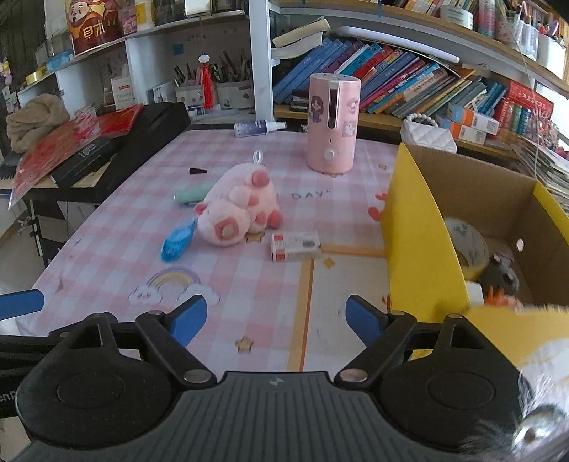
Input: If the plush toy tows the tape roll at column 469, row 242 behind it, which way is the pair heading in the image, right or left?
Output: left
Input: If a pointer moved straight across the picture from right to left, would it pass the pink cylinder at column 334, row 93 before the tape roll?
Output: no
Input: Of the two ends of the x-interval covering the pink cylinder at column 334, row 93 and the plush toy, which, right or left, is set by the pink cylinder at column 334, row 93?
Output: right
